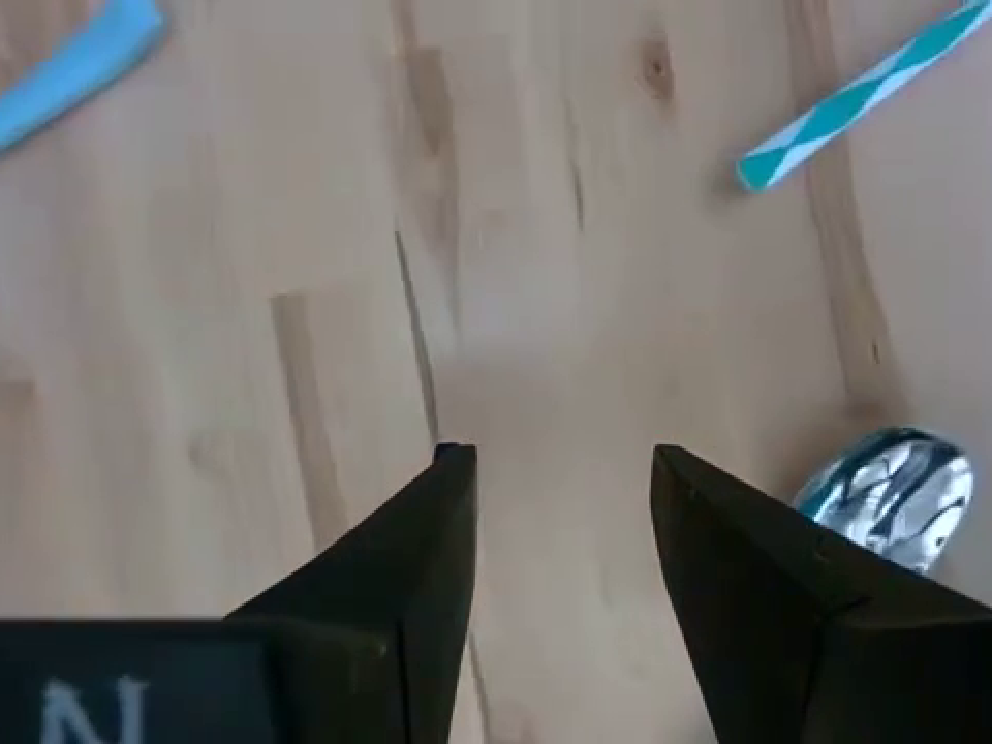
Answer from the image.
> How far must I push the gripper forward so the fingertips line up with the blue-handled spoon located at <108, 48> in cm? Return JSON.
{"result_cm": 13.4}
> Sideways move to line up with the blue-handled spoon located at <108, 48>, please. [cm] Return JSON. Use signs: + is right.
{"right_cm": -13.8}
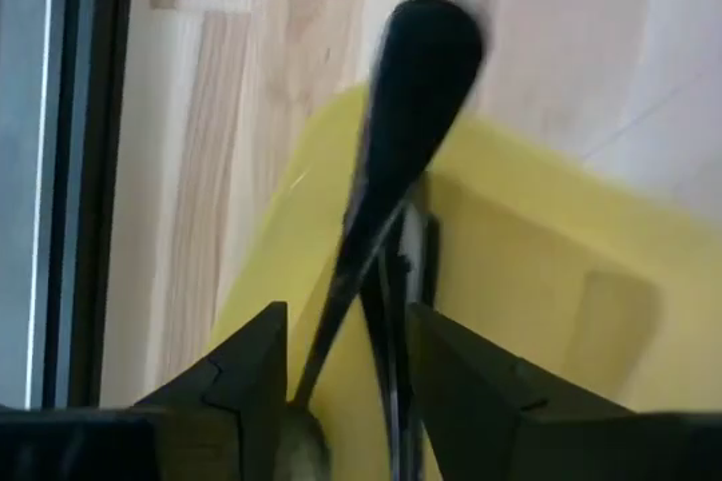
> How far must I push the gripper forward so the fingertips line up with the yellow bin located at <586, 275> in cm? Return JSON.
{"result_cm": 3.6}
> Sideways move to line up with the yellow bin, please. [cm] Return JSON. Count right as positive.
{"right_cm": 8.3}
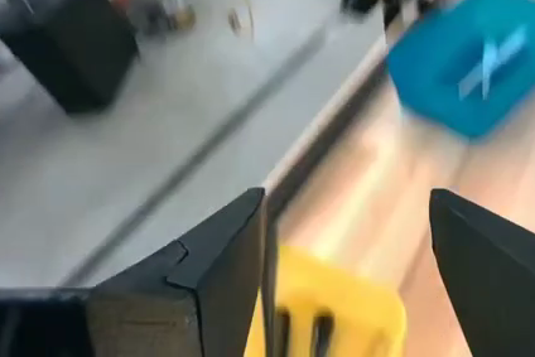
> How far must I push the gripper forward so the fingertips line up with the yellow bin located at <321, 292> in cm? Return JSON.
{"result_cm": 16.5}
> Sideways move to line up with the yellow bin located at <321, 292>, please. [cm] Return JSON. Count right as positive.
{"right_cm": -0.3}
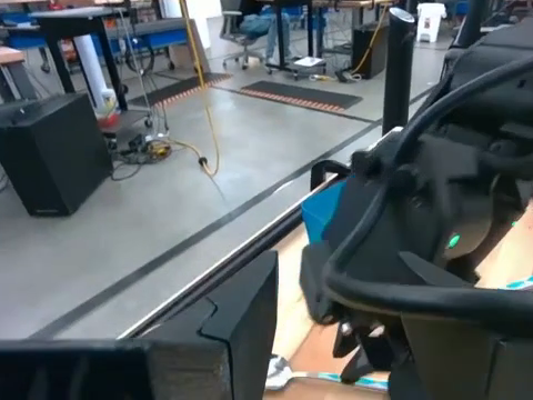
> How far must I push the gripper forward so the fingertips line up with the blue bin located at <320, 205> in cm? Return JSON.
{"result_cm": 39.0}
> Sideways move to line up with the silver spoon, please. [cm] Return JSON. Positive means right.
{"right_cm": -3.4}
